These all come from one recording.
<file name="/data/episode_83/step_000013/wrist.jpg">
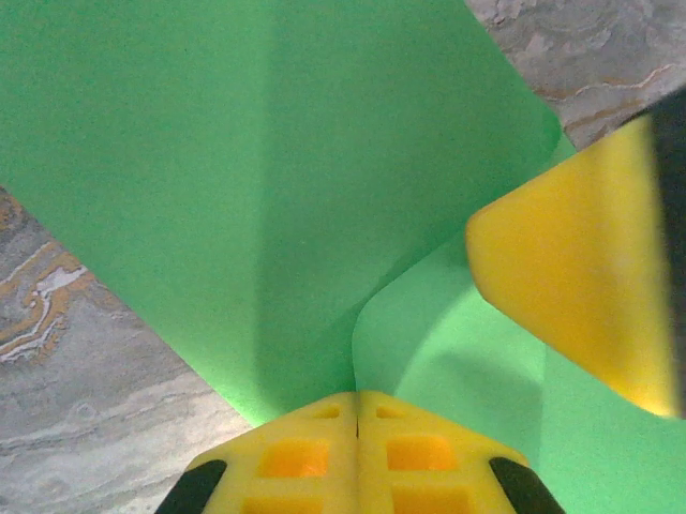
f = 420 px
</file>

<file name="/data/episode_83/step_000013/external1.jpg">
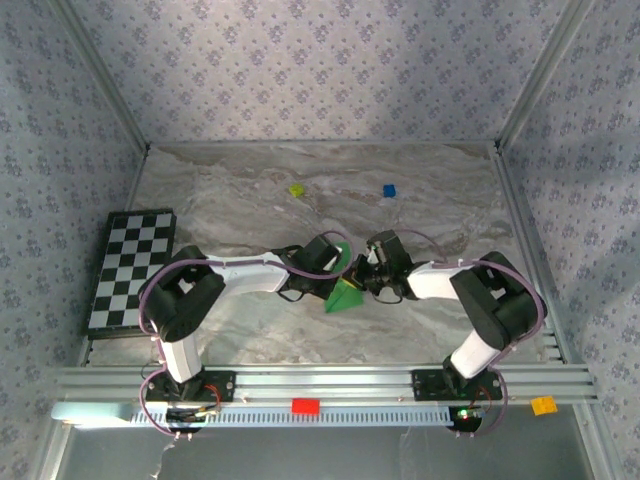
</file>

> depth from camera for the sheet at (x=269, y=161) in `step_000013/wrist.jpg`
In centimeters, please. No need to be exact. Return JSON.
{"value_cm": 9}
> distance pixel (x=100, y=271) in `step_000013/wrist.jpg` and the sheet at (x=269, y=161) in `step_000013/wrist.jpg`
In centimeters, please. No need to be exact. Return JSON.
{"value_cm": 4}
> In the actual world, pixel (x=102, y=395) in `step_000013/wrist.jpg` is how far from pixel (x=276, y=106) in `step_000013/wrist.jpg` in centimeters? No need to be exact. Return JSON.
{"value_cm": 7}
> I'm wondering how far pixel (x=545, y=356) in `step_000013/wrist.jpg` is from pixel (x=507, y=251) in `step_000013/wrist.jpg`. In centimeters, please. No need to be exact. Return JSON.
{"value_cm": 4}
